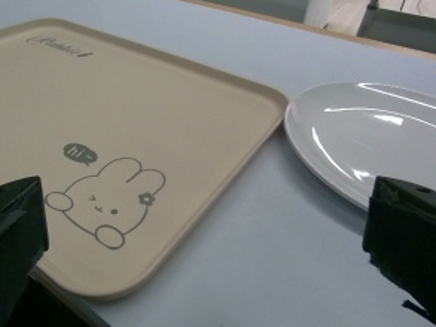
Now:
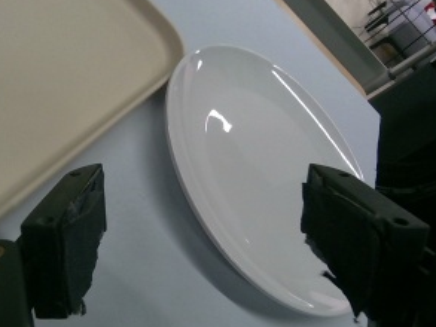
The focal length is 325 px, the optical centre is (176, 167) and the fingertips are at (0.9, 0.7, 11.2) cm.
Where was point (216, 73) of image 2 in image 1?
[316, 103]
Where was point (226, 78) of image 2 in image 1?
[327, 104]
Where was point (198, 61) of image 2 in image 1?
[298, 102]
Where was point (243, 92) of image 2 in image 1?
[346, 109]
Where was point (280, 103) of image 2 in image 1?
[387, 106]
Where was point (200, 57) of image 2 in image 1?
[299, 100]
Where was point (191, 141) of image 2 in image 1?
[312, 146]
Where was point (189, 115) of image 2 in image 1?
[306, 134]
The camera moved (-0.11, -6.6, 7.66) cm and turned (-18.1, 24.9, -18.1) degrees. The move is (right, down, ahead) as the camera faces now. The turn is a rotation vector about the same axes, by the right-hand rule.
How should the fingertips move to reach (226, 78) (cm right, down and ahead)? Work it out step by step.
Match in image 1: (327, 104)
Lens distortion: small
Corrected for the turn = (327, 104) rotated by (18.1, -24.9, 18.1) degrees = (211, 31)
Shift in y = 31 - 78 = -47 px
Pixels from centre = 31 - 167 = -136 px
Depth = (focal length * move down - pixels from centre * move ahead) / shift = (325 * (-6.6) - (-136) * 7.66) / (-47) = (-2145 - (-1041.76)) / (-47) = -1103.24 / (-47) = 23.5 cm
Right of the camera = (x - centre x) * depth / focal length = (226 - 176) * 23.5 / 325 = 3.6 cm
Down from the camera = (y - centre y) * depth / focal length = (78 - 167) * 23.5 / 325 = -6.4 cm
From the fingertips = (right, down, depth) - fingertips = (3.6, -6.4, 23.5) - (0.9, 0.7, 11.2) = (2.7, -7.1, 12.3) cm
Is that point where the fingertips would close? no
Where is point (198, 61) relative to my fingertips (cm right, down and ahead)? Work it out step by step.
Match in image 1: (298, 102)
Lens distortion: small
Corrected for the turn = (298, 102) rotated by (18.1, -24.9, 18.1) degrees = (188, 16)
Shift in y = 16 - 61 = -45 px
Pixels from centre = 16 - 167 = -151 px
Depth = (focal length * move down - pixels from centre * move ahead) / shift = (325 * (-6.6) - (-151) * 7.66) / (-45) = (-2145 - (-1156.66)) / (-45) = -988.34 / (-45) = 22.0 cm
Right of the camera = (x - centre x) * depth / focal length = (198 - 176) * 22.0 / 325 = 1.5 cm
Down from the camera = (y - centre y) * depth / focal length = (61 - 167) * 22.0 / 325 = -7.2 cm
From the fingertips = (right, down, depth) - fingertips = (1.5, -7.2, 22.0) - (0.9, 0.7, 11.2) = (0.6, -7.9, 10.8) cm
Is that point where the fingertips would close? no
